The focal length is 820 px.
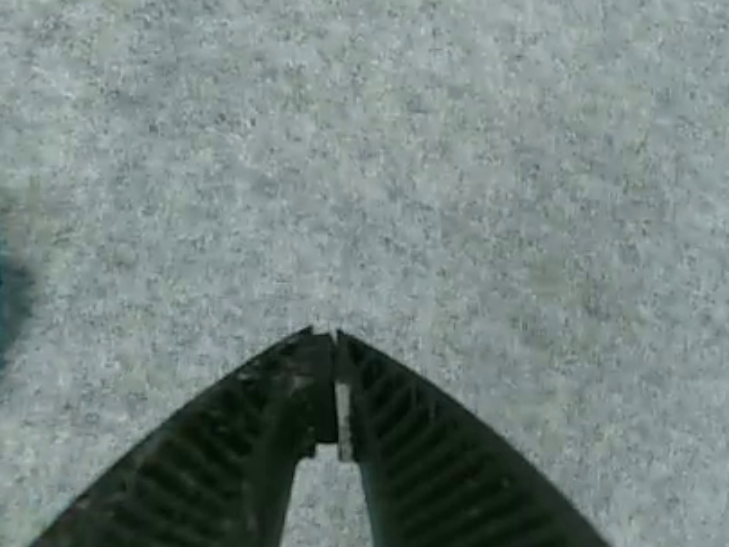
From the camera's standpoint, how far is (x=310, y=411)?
0.407ft

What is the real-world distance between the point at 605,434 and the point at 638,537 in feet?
0.140

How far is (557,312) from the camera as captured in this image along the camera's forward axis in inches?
12.98

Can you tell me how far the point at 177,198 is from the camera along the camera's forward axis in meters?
0.280

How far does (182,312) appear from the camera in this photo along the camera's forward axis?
0.907ft

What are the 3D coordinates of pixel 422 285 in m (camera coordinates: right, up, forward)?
(0.022, -0.004, 0.310)

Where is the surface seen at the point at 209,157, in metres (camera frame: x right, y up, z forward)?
(-0.054, 0.041, 0.286)

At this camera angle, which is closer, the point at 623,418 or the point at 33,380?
the point at 33,380

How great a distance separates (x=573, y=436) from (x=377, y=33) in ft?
0.577

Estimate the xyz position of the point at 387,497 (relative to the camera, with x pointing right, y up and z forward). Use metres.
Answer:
(0.003, -0.027, 0.100)

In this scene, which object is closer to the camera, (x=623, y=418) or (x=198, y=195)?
(x=198, y=195)

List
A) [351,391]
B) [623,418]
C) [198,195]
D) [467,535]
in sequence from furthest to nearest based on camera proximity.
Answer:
[623,418] > [198,195] > [351,391] > [467,535]

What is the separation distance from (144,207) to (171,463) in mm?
186

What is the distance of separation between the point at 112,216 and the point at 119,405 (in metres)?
0.062

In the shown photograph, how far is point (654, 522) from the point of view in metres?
0.334

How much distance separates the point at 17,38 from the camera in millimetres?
267

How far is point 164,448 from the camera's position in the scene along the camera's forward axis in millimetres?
105

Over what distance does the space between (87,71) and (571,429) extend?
22.4 centimetres

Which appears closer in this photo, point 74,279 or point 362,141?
point 74,279

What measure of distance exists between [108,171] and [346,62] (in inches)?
3.86

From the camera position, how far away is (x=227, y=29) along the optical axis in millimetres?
292

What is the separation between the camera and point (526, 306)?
1.066ft

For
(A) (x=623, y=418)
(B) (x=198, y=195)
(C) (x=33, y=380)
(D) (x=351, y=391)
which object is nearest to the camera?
(D) (x=351, y=391)
